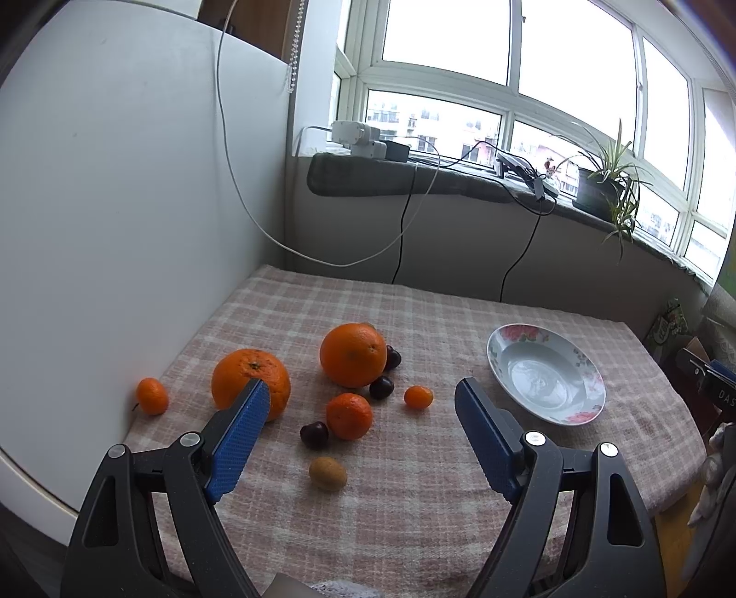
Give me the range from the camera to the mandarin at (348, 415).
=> 216 millimeters
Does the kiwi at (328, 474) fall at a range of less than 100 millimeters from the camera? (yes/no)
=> no
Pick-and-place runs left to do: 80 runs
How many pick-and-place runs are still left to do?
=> There are 80 runs left to do.
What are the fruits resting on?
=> A pinkish checked tablecloth
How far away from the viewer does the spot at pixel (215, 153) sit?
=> 284 millimeters
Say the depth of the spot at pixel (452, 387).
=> 296 millimeters
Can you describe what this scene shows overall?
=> Two dark gripper arms with blue pads reach over a table holding several orange fruits, a few dark round fruits, a small brown one and a plate. Behind the table is a windowsill with a potted plant, some plugs and loose cables. Large windows look out on buildings.
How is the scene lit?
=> Bright daylight from the windows, which look overexposed
